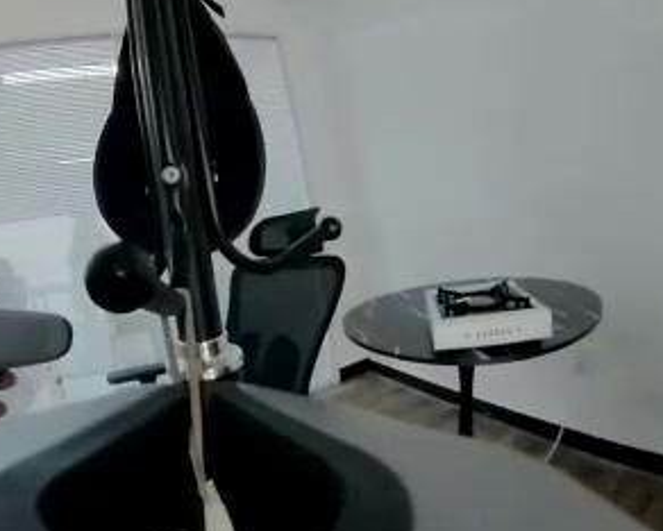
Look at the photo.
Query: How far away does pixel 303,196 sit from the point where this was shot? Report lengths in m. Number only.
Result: 2.17
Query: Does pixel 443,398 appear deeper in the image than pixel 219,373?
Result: Yep.
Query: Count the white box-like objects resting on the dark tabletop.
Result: Just one
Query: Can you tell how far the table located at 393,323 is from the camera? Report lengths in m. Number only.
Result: 1.13
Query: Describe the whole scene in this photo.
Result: A black pole with a rounded black part behind it and a curved lever rises in the foreground from a grey and black surface. Behind it are a dark office chair and a window with blinds. To the right, a dark oval-looking table holds a white box-like object with a black frame on top, against a plain pale wall.
